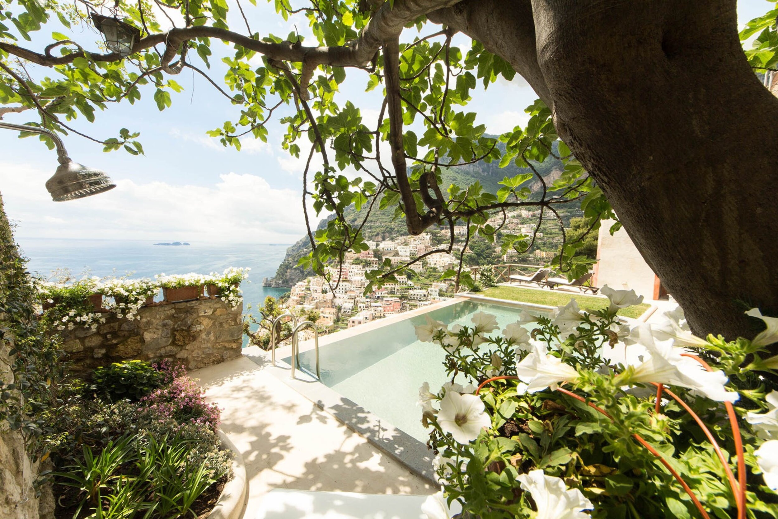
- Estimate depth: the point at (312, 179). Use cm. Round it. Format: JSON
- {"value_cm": 185}
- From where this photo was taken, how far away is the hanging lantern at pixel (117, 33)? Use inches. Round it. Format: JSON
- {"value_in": 74}
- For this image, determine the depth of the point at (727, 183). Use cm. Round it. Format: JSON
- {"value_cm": 107}
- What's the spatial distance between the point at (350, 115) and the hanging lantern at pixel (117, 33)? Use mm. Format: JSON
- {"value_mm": 1357}
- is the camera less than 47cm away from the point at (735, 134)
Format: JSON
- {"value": false}
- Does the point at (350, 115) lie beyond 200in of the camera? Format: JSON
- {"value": false}
